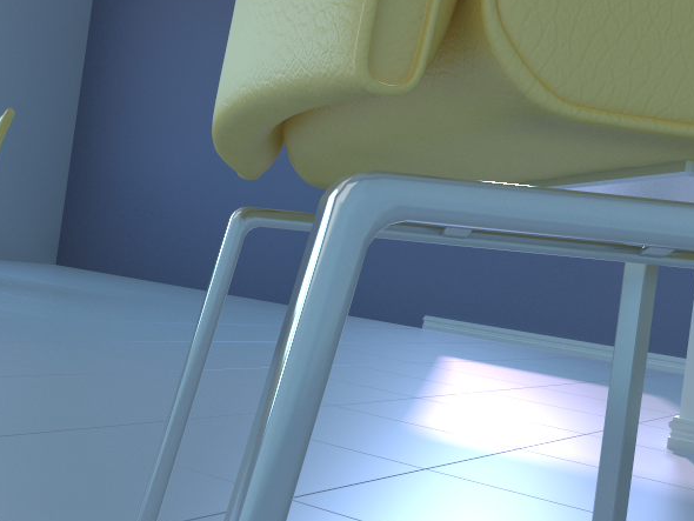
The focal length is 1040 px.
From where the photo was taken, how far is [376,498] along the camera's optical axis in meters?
1.31

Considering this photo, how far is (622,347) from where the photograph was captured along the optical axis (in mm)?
749

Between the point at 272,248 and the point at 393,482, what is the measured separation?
401cm

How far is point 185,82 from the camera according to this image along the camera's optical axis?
5.78 meters

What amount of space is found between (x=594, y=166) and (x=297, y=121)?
0.45 ft

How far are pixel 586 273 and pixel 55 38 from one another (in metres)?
3.39

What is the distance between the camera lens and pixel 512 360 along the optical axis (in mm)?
3758

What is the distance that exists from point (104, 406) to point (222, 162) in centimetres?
399

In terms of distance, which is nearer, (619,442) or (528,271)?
(619,442)

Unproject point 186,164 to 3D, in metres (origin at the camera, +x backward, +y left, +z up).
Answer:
(-5.73, 0.89, 0.53)

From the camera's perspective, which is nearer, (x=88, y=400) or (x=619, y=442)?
(x=619, y=442)

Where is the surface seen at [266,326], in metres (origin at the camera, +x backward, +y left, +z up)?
(-3.77, 0.29, -0.24)

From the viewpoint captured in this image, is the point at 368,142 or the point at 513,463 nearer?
the point at 368,142

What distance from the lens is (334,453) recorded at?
1.56 metres

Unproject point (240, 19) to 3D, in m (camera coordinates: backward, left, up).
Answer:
(-0.33, 0.03, 0.08)

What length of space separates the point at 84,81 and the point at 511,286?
3.01 m

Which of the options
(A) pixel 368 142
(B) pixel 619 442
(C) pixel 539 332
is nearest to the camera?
(A) pixel 368 142

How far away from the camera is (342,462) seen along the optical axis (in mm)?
1503

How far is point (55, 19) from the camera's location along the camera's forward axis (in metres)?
5.99

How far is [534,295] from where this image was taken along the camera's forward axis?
4620mm

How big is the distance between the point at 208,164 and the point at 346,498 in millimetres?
4494

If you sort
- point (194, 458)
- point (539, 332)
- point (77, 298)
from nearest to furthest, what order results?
1. point (194, 458)
2. point (77, 298)
3. point (539, 332)

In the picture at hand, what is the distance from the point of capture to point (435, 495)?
54.1 inches
